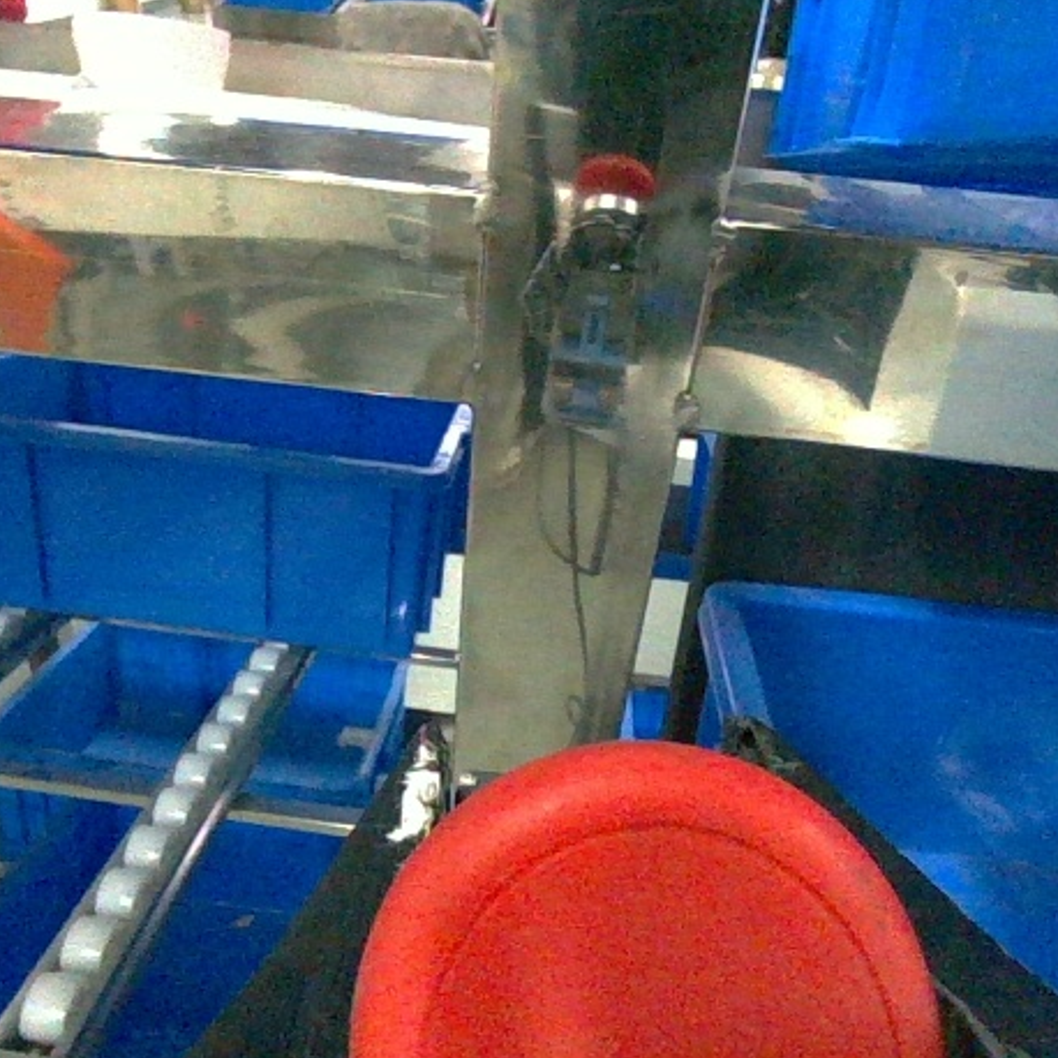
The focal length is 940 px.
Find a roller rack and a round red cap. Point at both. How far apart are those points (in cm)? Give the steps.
Roller rack: pixel (165, 835), depth ≈ 54.1 cm
Round red cap: pixel (645, 915), depth ≈ 6.3 cm
Difference in the image plane ≈ 25.3 cm
Depth difference = 54.1 - 6.3 = 47.8 cm
Total distance = √(difference in the image plane² + depth difference²) = √(25.3² + 47.8²) = 54.1 cm
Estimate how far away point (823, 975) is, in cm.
6.4
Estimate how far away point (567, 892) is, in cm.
6.3
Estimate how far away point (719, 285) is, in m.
0.152
